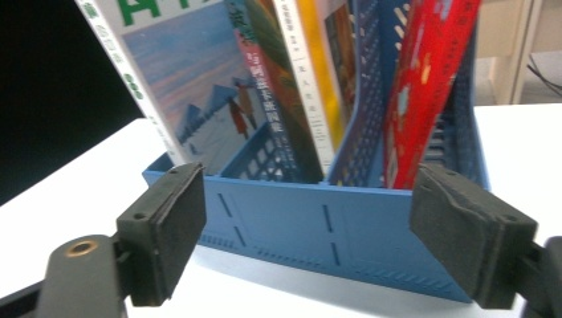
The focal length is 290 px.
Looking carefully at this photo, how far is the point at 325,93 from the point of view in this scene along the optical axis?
229 mm

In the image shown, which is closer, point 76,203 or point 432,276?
point 432,276

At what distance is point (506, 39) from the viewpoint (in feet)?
3.902

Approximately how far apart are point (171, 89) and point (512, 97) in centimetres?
161.4

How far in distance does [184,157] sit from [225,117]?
6.6 cm

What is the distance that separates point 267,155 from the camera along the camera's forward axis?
275 mm

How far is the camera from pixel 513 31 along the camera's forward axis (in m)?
1.164

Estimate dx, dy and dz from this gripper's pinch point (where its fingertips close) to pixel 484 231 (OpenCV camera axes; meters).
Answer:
(0.037, 0.010, -0.048)

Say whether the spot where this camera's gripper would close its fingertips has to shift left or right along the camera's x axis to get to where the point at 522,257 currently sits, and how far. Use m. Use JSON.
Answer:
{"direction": "right", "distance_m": 0.045}

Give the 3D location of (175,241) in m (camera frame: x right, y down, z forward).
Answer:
(-0.028, 0.022, 0.076)

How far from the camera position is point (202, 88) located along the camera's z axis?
27.5cm

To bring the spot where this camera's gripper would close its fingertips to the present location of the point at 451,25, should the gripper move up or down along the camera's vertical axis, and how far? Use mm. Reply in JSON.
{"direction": "up", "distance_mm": 75}

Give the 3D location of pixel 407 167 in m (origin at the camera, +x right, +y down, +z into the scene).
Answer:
(0.089, 0.006, 0.202)

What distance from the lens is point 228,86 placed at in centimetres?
30.4

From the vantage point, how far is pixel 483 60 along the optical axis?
1.818 metres

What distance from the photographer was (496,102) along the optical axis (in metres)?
1.497

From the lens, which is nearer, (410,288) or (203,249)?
(410,288)

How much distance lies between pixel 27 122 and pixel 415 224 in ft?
4.603

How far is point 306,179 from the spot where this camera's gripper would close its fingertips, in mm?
166

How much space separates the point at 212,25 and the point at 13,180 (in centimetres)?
119.6

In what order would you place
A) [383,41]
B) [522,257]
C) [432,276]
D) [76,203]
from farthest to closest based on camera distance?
[76,203]
[383,41]
[432,276]
[522,257]

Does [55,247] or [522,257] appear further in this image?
[55,247]

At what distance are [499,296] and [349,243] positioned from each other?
128mm

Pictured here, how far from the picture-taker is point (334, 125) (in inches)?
9.64

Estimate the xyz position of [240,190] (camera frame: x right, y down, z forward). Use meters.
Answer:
(-0.028, 0.022, 0.204)

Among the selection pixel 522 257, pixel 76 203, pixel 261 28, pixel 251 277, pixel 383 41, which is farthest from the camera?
pixel 76 203

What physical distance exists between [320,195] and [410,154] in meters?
0.073
